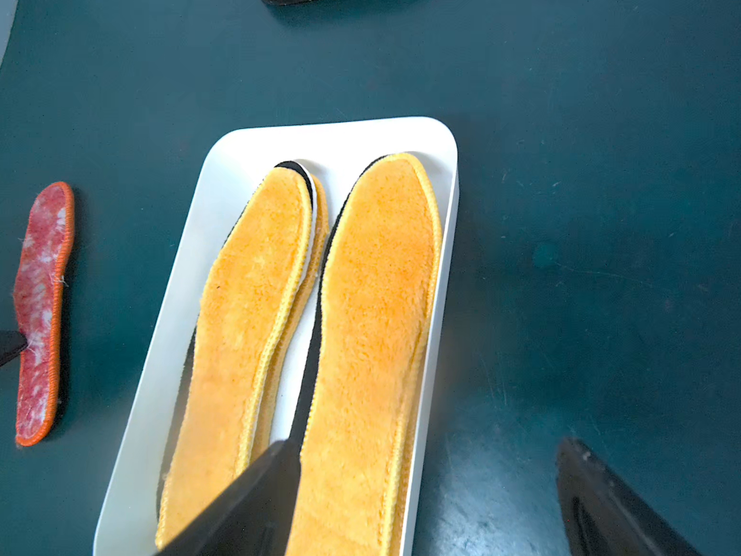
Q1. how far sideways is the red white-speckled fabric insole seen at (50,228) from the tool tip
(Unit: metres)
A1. Left 0.374 m.

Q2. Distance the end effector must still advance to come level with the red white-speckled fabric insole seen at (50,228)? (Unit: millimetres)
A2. Approx. 248 mm.

